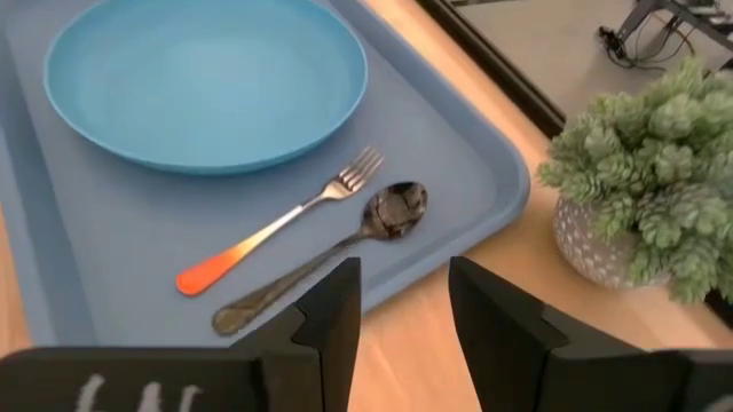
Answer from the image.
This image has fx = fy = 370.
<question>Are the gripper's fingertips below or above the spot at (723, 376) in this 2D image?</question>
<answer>The gripper's fingertips appear above the spot at (723, 376) in the 2D image.</answer>
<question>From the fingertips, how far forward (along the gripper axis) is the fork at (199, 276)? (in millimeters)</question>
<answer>Around 106 mm to go.</answer>
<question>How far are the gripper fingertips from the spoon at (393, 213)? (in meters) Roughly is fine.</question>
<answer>The gap is 0.16 m.</answer>
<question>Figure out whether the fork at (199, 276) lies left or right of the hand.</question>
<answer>Left.</answer>
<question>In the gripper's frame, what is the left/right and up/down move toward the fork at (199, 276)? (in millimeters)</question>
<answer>To center the fork at (199, 276) on the tool axis, the gripper moves 117 mm left and 67 mm down.</answer>
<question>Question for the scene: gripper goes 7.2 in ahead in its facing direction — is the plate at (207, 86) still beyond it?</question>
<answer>yes</answer>
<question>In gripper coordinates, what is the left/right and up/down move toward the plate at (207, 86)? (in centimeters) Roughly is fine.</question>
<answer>Move the gripper 15 cm left and 4 cm up.</answer>
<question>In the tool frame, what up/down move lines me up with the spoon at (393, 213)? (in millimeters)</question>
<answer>Go 41 mm down.</answer>
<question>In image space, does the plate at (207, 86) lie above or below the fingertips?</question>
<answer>In the frame, the plate at (207, 86) is above the fingertips.</answer>
